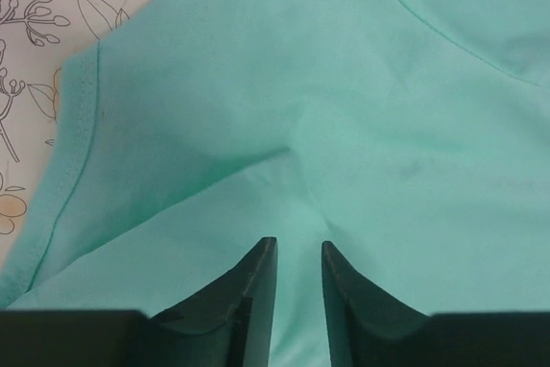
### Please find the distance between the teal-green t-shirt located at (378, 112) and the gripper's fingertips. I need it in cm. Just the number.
10.0

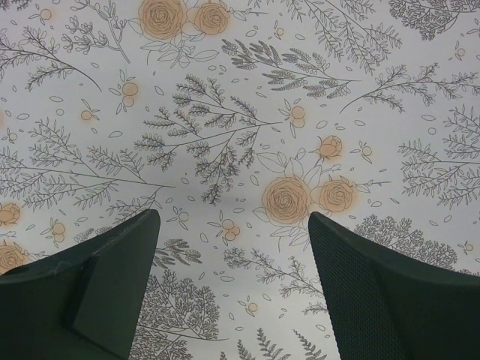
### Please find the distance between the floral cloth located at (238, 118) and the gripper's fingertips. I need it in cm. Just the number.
11.4

